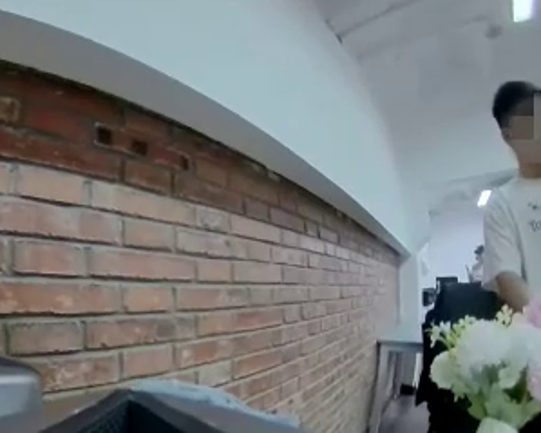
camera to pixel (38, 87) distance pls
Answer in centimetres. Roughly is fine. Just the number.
32
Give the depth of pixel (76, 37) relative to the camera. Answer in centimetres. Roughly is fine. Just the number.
27
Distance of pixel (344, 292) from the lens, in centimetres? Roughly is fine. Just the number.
130
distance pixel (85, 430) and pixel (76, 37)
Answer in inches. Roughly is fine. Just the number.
17
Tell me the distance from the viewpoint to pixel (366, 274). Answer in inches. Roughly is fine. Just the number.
66
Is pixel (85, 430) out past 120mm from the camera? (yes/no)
No.
